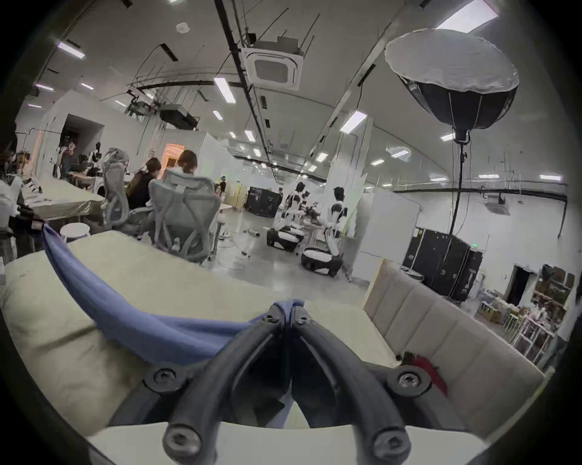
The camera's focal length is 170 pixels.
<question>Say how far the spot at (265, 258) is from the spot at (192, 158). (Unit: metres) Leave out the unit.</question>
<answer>2.02</answer>
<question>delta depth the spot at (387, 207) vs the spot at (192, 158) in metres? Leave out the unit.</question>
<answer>1.45</answer>
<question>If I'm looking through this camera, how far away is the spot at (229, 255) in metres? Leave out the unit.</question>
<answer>2.56</answer>
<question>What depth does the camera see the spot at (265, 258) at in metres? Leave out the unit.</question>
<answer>2.91</answer>
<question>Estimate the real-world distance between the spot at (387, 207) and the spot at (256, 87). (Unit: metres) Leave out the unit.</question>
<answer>5.87</answer>
